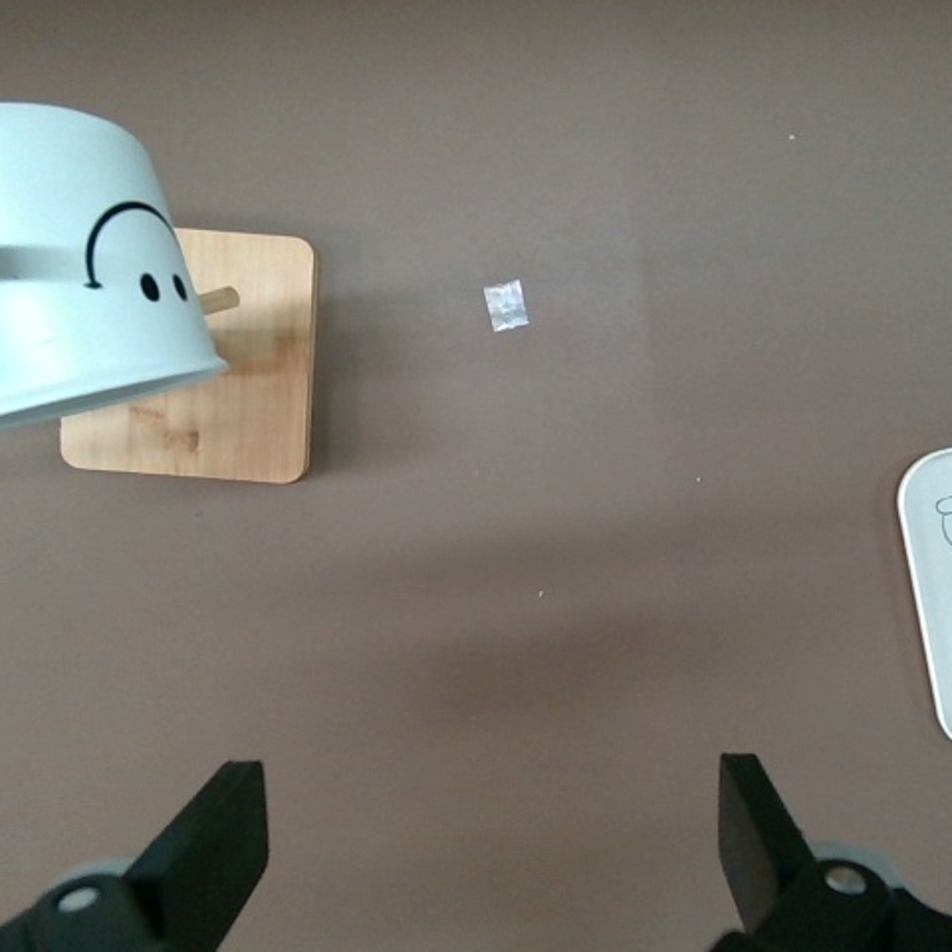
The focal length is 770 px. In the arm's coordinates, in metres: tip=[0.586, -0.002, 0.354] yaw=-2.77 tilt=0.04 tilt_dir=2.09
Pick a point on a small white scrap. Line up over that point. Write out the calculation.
Small white scrap: pixel (504, 304)
Going straight down, the gripper lands at: (528, 510)
Error right in the picture ≈ -0.013 m
Error up in the picture ≈ 0.138 m
Picture right, in the arm's axes = (cos(yaw), sin(yaw)) = (cos(-2.77), sin(-2.77)) = (-0.932, -0.363)
Picture up, in the arm's axes = (-sin(yaw), cos(yaw)) = (0.363, -0.932)
Move = error right · picture right + error up · picture up = -0.013 · (-0.932, -0.363) + 0.138 · (0.363, -0.932) = (0.062, -0.124) m
Target = tip + move = (0.586, -0.002) + (0.062, -0.124) = (0.648, -0.126) m
Length of the move = √(0.062² + (-0.124)²) = 0.139 m
Already lined up (within 0.02 m)? 0.139 ≥ 0.02, so no
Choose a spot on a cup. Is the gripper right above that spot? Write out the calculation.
Cup: pixel (54, 260)
Going straight down, the gripper lands at: (528, 510)
Error right in the picture ≈ -0.133 m
Error up in the picture ≈ 0.124 m
Picture right, in the arm's axes = (cos(yaw), sin(yaw)) = (cos(-2.77), sin(-2.77)) = (-0.932, -0.363)
Picture up, in the arm's axes = (-sin(yaw), cos(yaw)) = (0.363, -0.932)
Move = error right · picture right + error up · picture up = -0.133 · (-0.932, -0.363) + 0.124 · (0.363, -0.932) = (0.169, -0.067) m
Target = tip + move = (0.586, -0.002) + (0.169, -0.067) = (0.755, -0.069) m
Length of the move = √(0.169² + (-0.067)²) = 0.182 m
Lined up (within 0.02 m)? 0.182 ≥ 0.02, so no
